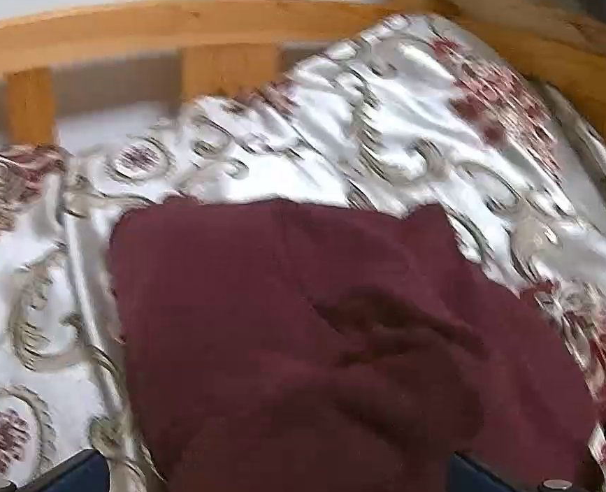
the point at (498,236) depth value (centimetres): 41.4
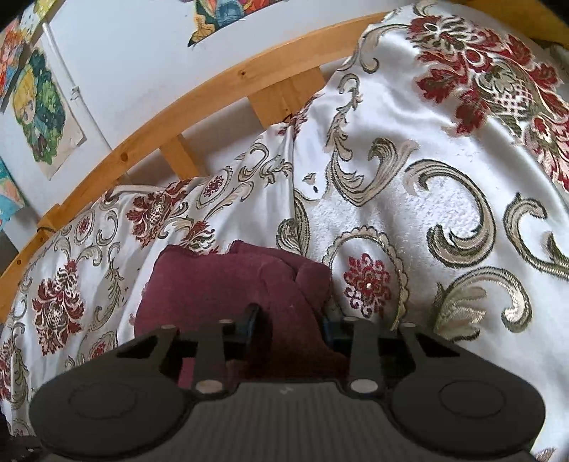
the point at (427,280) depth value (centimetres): 12.6
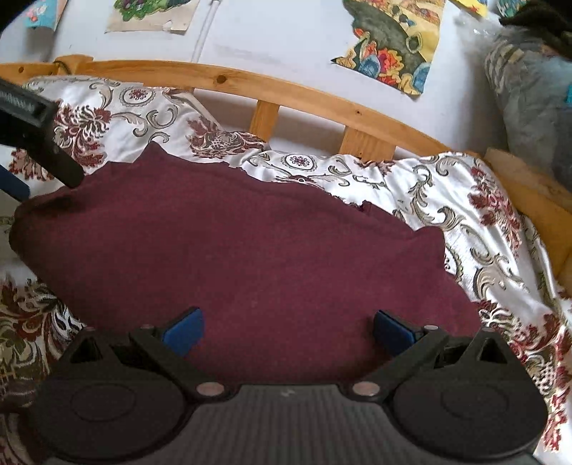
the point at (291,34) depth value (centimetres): 45.8
